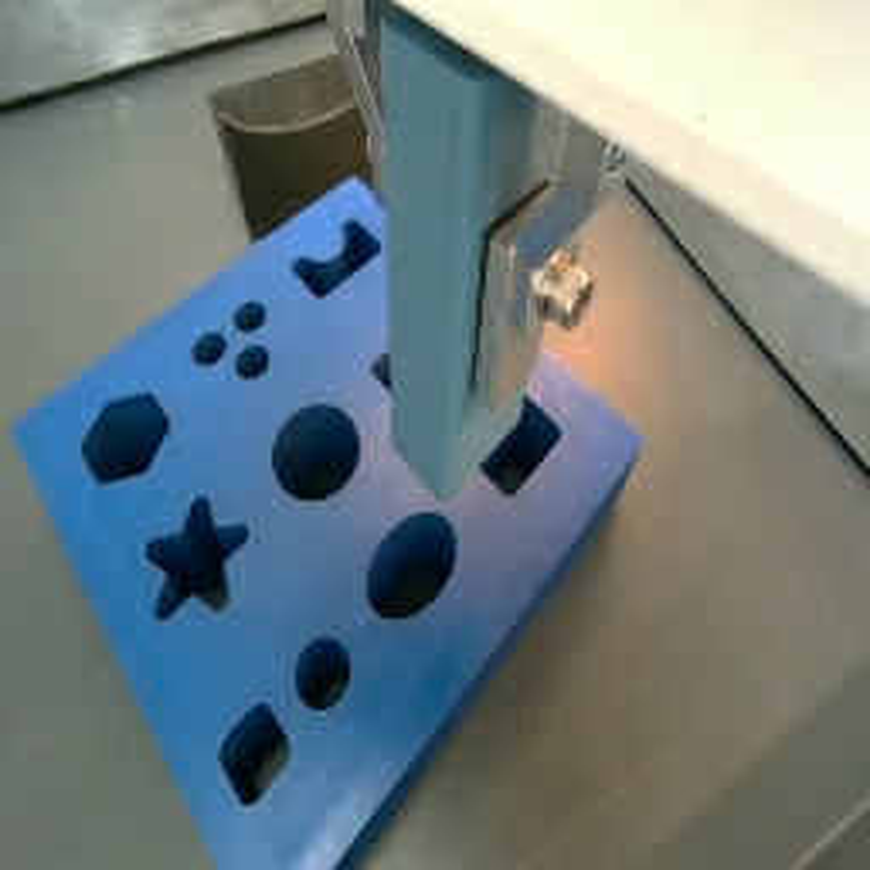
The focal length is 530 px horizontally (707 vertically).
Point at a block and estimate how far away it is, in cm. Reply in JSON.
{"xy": [297, 623], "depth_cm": 22.5}
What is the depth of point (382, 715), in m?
0.21
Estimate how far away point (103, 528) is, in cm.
24.3
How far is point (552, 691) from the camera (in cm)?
26.1
